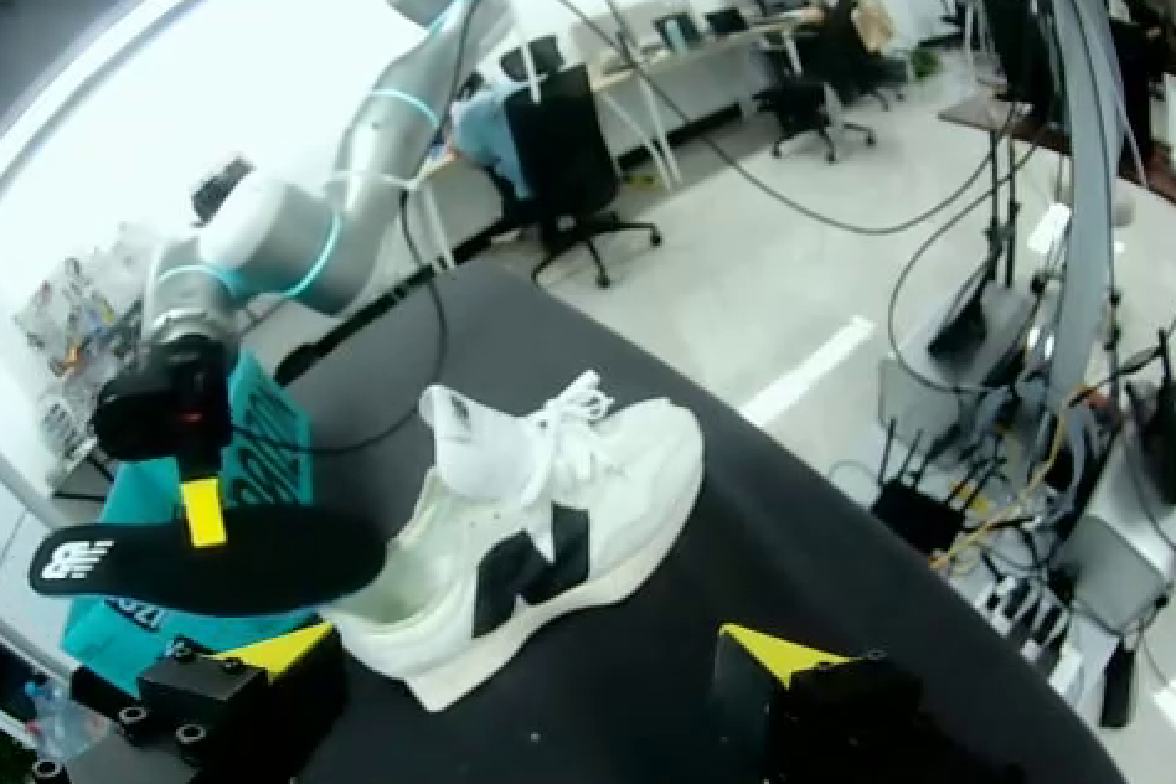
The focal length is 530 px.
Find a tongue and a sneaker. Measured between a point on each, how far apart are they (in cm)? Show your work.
Tongue: pixel (485, 445), depth ≈ 29.6 cm
Sneaker: pixel (544, 517), depth ≈ 31.9 cm
Offset in the image plane ≈ 5.6 cm
Depth offset = 31.9 - 29.6 = 2.3 cm
Distance = √(offset in the image plane² + depth offset²) = √(5.6² + 2.3²) = 6.1 cm
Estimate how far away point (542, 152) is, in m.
1.913
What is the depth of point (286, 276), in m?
0.412
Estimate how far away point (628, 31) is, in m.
2.561
